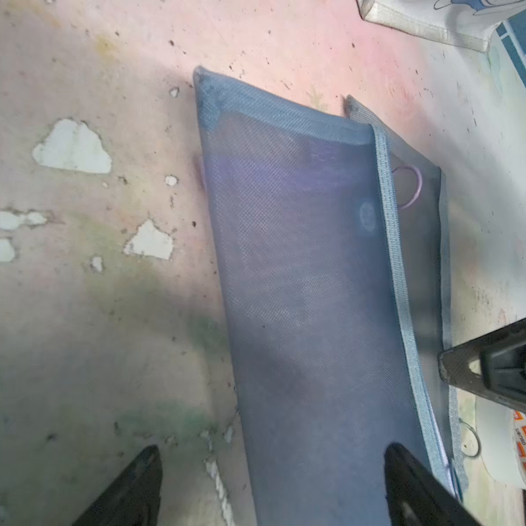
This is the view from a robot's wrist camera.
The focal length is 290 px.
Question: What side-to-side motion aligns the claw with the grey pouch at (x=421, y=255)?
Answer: 11.2 cm to the right, more or less.

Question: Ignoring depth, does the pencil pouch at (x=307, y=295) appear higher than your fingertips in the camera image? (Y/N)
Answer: Y.

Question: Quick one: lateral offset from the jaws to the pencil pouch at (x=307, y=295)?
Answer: Looks like 1.6 cm to the right.

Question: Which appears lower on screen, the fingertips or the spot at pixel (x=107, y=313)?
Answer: In the picture, the fingertips appear lower than the spot at pixel (x=107, y=313).

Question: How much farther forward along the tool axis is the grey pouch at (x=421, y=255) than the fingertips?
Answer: 14.3 cm along the approach axis.

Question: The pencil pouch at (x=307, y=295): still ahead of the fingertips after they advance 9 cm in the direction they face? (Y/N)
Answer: N.

